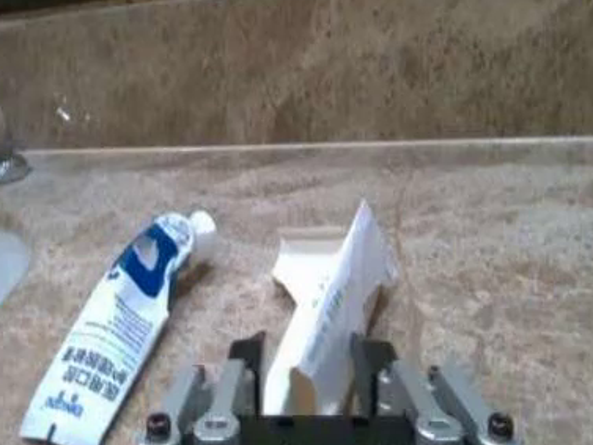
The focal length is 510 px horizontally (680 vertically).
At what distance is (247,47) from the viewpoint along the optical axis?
1.677ft

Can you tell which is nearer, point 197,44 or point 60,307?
point 60,307

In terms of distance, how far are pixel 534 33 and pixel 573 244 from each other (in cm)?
17.0

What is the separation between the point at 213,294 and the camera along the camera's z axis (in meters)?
0.336

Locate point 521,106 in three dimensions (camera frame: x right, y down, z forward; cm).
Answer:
(19.7, -7.7, 45.2)

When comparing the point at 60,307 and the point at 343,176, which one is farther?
the point at 343,176

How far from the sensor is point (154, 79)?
0.552m

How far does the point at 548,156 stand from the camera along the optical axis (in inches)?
16.80

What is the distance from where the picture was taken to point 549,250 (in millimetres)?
326

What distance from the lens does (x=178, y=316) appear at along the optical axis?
32.1 centimetres

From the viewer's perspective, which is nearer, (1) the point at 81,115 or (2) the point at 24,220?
(2) the point at 24,220

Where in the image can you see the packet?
(331,293)

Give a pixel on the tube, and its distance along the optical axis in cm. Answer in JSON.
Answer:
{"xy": [115, 332], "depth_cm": 27.8}

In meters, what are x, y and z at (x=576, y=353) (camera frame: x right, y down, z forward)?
(0.138, 0.048, 0.257)

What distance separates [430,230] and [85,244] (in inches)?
10.73

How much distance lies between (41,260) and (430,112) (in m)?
0.349

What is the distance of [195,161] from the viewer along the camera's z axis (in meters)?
0.534

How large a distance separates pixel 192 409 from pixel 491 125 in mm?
390

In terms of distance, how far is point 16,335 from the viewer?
1.068 ft
